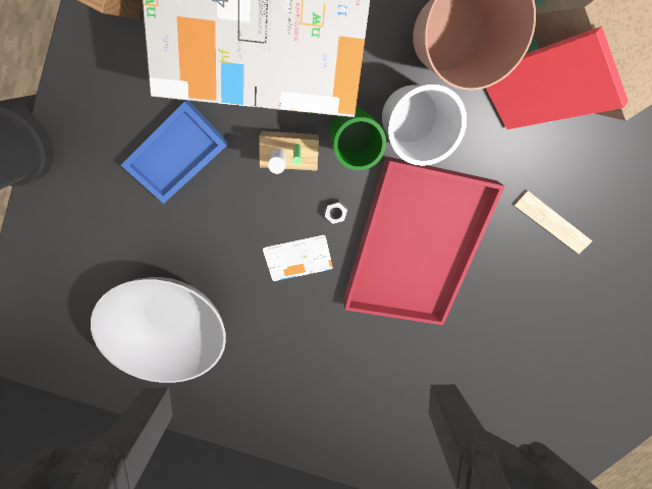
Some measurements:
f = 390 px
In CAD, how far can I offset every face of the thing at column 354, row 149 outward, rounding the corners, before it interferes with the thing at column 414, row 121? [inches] Approximately 0.2 inches.
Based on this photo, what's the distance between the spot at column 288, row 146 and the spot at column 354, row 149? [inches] Approximately 3.2 inches.
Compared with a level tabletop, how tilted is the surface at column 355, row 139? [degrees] Approximately 0°.
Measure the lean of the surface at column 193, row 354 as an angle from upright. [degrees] Approximately 42°.
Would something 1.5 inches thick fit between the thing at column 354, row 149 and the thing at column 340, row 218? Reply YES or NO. YES.
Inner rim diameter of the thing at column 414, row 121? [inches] Approximately 2.7 inches.
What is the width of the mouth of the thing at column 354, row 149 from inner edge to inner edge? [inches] Approximately 1.8 inches.
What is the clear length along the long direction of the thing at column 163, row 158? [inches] Approximately 3.7 inches.
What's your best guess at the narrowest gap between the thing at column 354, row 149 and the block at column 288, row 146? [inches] Approximately 0.5 inches.
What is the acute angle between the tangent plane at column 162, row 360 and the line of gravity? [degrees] Approximately 39°.
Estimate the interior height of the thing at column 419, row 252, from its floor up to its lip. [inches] Approximately 0.7 inches.
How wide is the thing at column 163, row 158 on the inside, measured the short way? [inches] Approximately 1.9 inches.
